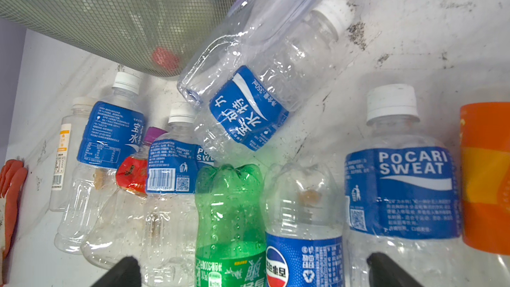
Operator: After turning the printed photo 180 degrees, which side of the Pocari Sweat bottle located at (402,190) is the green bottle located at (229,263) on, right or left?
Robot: Right.
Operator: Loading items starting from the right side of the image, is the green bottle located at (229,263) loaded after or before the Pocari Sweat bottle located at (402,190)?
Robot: After.
